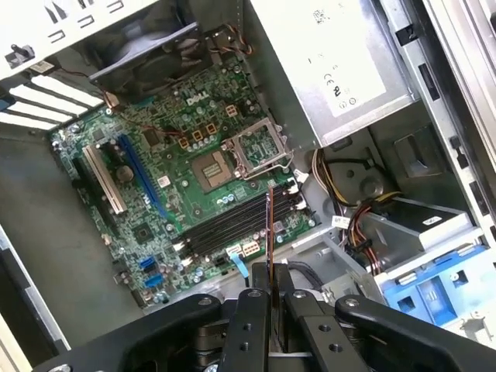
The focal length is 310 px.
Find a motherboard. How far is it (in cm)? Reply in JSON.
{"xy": [173, 172], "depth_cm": 36.6}
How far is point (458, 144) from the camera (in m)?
0.214
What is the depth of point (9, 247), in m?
0.218
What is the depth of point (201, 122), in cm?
36.1
